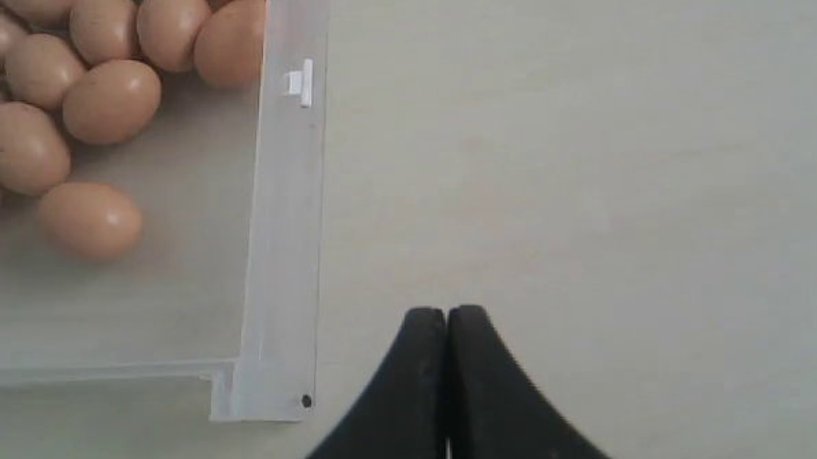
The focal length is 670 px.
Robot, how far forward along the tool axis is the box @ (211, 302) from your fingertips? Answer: 9 inches
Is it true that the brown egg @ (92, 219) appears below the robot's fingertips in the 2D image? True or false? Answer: False
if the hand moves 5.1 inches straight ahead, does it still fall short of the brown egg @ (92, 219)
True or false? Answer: True
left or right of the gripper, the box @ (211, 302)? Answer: Left
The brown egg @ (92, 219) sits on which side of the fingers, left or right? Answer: Left
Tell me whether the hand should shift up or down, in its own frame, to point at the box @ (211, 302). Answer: Down
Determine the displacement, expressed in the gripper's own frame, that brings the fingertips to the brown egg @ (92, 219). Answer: 7 inches to the left, 3 inches down, 9 inches forward
